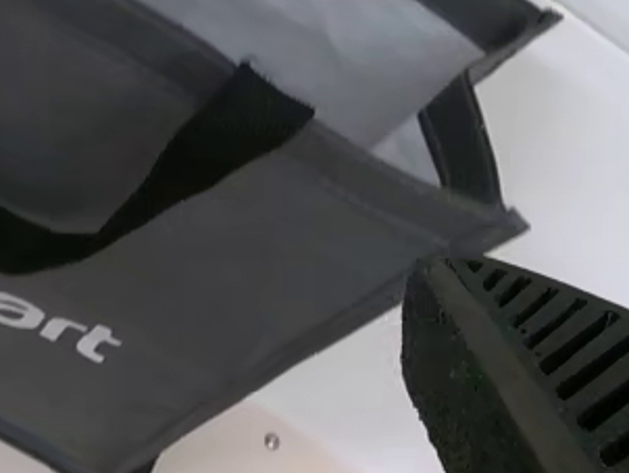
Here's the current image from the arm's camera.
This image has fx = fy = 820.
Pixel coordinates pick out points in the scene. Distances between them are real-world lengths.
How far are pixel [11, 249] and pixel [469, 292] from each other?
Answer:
0.244 m.
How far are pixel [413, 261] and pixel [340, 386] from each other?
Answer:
0.338 m.
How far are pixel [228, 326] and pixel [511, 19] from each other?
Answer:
0.173 m.
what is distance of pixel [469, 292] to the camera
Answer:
0.107 m.
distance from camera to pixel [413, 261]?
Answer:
0.297 m.
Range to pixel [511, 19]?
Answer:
0.348 m.
